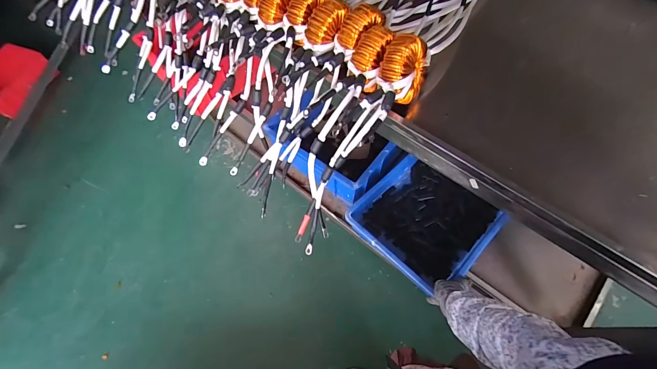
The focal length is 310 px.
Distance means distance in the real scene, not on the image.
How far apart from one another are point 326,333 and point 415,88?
104.2cm

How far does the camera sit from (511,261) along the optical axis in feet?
2.61

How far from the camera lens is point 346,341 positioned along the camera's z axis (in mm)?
1216

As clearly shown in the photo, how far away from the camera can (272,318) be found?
1282 millimetres

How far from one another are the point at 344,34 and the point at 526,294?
74.2 cm

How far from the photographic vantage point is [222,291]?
139.2 centimetres

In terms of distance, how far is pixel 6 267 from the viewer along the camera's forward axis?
1.49 meters

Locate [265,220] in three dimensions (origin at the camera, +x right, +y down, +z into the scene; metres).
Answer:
(-0.288, 0.165, 1.428)

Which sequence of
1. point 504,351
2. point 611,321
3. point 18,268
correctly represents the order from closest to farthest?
1. point 504,351
2. point 611,321
3. point 18,268

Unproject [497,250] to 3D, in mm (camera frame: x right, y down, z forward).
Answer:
(435, 171, 799)

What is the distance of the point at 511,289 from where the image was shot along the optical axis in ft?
2.56

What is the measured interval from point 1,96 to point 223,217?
64.18 inches

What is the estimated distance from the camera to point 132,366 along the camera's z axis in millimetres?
1269

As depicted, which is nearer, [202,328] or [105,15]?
[105,15]

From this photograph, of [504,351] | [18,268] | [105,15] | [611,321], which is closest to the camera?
[504,351]

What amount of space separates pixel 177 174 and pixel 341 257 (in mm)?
926

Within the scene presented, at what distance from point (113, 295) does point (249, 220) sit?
656 mm

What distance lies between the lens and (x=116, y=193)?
1.59m

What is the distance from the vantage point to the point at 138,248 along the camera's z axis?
1.46 meters

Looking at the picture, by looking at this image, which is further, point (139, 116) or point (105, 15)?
point (139, 116)

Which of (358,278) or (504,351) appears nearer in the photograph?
(504,351)

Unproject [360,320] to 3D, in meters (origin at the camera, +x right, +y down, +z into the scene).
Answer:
(0.128, 0.550, 1.252)

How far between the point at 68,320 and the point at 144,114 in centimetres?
99.9
